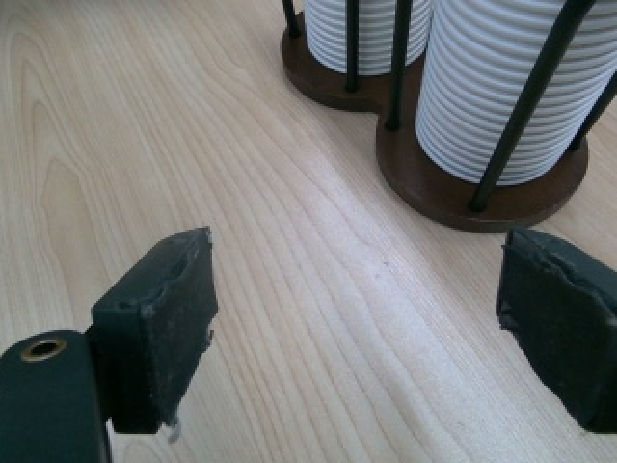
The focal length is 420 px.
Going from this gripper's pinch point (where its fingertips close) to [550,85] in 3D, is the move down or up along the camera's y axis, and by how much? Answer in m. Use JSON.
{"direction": "up", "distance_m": 0.061}

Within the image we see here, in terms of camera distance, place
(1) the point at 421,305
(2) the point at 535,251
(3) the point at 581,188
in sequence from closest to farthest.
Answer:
(2) the point at 535,251 → (1) the point at 421,305 → (3) the point at 581,188

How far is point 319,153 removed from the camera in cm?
23.5

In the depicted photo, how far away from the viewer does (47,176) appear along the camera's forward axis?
0.25 m

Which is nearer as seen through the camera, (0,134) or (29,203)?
(29,203)

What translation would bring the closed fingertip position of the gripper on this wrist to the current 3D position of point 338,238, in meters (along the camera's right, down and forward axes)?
(0.002, -0.005, 0.095)

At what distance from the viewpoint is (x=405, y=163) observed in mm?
212

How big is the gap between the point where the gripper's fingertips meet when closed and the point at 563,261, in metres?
0.05

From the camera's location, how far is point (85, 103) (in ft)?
0.91

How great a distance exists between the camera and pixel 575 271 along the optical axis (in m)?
0.07

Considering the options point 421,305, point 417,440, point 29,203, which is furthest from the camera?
point 29,203

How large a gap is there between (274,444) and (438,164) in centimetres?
14.7

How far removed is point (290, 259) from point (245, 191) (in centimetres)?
4.9

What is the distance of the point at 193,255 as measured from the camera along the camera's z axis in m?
0.09

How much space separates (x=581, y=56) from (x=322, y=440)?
168 mm

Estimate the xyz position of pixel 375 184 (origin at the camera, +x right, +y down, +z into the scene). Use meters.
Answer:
(0.035, -0.025, 0.221)

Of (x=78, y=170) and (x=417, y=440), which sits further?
(x=78, y=170)

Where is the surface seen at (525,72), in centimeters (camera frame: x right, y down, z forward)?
(7.7, -5.6, 14.5)

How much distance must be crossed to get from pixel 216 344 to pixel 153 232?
0.237 ft

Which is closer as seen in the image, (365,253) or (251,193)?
(365,253)

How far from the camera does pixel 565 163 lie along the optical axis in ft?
0.66

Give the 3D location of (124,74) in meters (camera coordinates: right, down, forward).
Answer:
(-0.126, -0.107, 0.289)

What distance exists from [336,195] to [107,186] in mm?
130

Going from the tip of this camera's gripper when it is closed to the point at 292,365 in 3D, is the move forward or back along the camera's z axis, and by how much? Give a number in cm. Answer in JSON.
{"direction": "forward", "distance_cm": 6.6}

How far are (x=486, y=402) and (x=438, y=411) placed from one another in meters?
0.02

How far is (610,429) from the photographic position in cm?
6.9

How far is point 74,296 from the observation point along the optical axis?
206 millimetres
